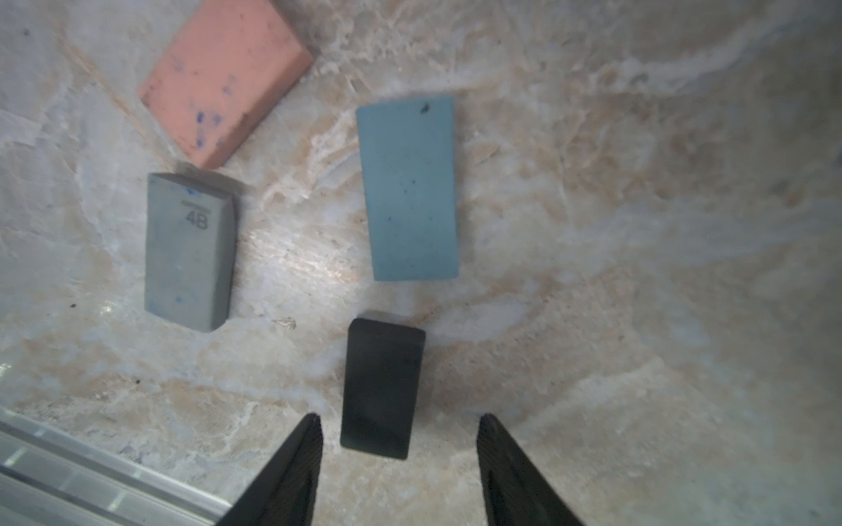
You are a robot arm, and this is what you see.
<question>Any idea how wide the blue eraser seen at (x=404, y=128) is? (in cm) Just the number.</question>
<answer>2.4</answer>
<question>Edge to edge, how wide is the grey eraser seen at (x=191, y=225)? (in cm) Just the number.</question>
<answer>2.7</answer>
